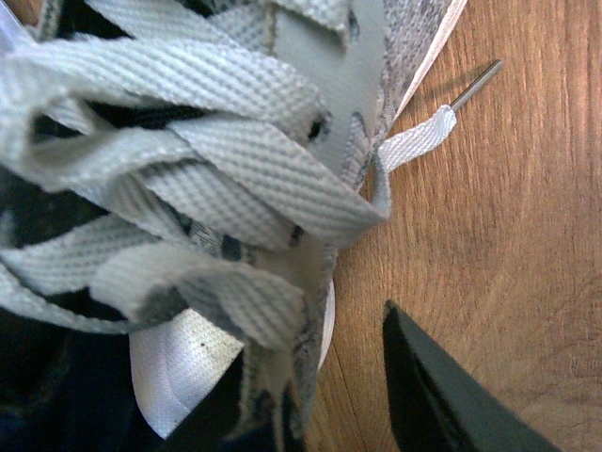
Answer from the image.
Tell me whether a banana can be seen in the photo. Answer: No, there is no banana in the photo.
So how far is the brown wooden floor located at <513, 217> from pixel <450, 118>? Reply in plain English. Answer: The estimated distance from pixel <450, 118> to the brown wooden floor located at <513, 217> is 41 mm.
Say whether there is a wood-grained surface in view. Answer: Yes, a brown wood-grained surface is in view.
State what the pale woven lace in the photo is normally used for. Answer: It is normally used for tying a shoe closed.
Checking: how far is pixel <435, 362> from my camera right now? Reply in plain English. Answer: From the lens, pixel <435, 362> is about 75 mm away.
Is pixel <261, 309> farther from the camera than pixel <434, 124>? Answer: No
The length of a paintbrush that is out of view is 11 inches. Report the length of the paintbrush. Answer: The paintbrush is 11 inches long.
How far into the scene is the brown wooden floor located at <513, 217>, counting from the camera? Reply in plain English. Answer: From the lens, the brown wooden floor located at <513, 217> is about 127 mm away.
